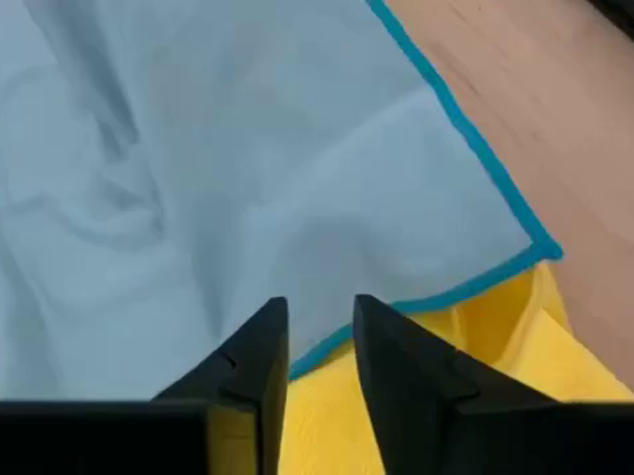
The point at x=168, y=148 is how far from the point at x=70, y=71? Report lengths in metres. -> 0.120
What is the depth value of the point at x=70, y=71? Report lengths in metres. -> 0.289
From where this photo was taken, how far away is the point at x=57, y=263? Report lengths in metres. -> 0.271
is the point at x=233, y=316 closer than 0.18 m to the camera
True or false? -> False.
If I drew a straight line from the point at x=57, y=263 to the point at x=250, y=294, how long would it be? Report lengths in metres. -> 0.149
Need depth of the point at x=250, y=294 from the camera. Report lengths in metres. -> 0.219
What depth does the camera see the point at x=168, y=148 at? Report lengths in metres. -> 0.244
